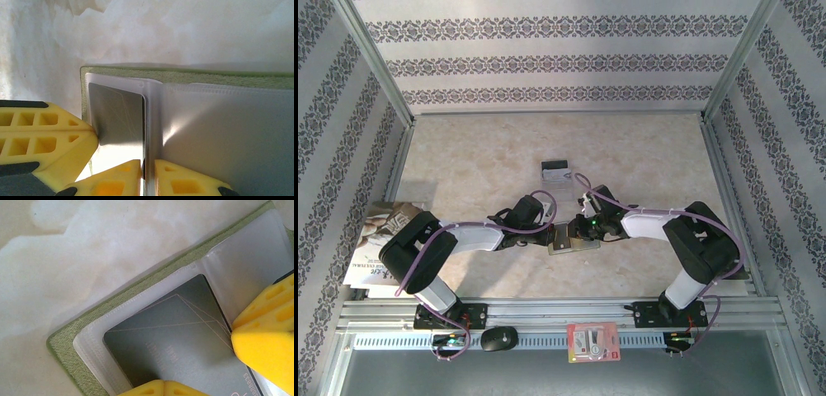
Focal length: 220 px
Prompt: Measure how far the green card holder at <70, 349> sits above or below the gripper's centerline in the wrist view. Answer in mm. Just the number. Use signs: + is down.
Response: -20

Prompt: Tell the distance of the fingers tips to the shiny grey credit card at <177, 343>. Answer in mm. Just the number.
Response: 23

Prompt: lateral delta fingertips to the green card holder at <70, 349>
Answer in mm. Just the number. Positive means right.
Response: -37

Prompt: How far off is the green card holder at <70, 349> from whoever took this picture? Answer in mm. Just the number.
Response: 87

